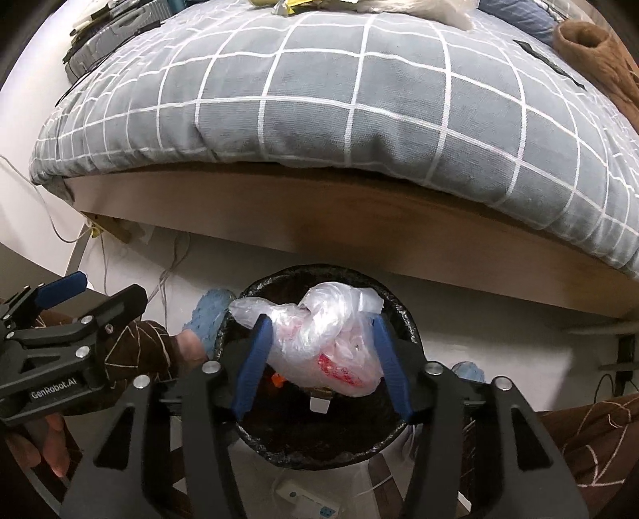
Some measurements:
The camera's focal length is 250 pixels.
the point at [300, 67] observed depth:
4 in
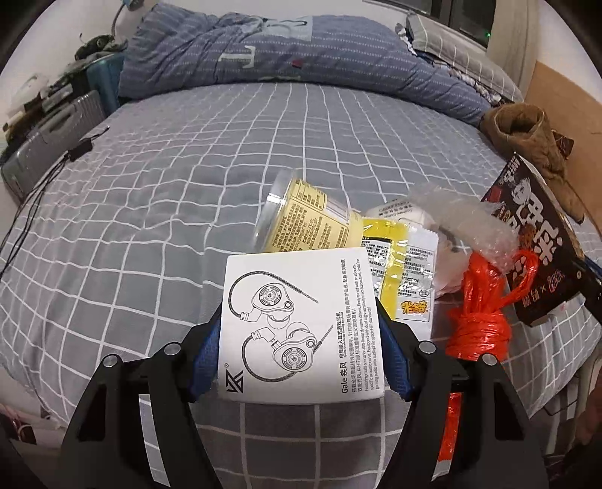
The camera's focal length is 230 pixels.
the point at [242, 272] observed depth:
4 in
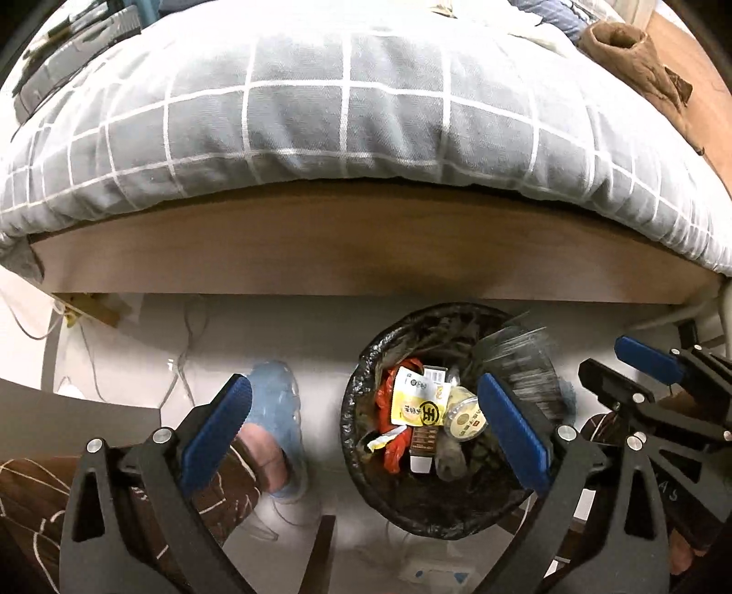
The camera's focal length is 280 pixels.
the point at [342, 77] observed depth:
4 in
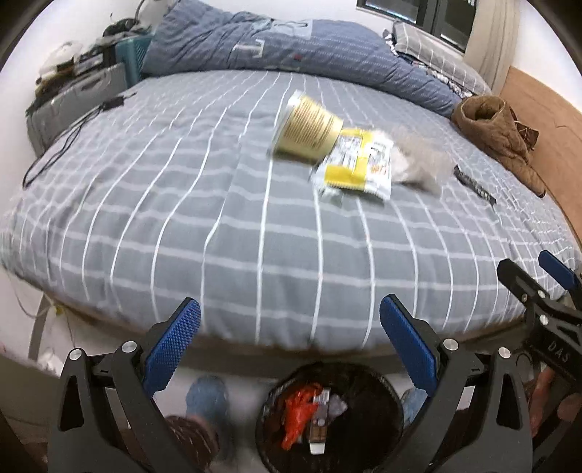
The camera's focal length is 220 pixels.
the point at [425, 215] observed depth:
9 in
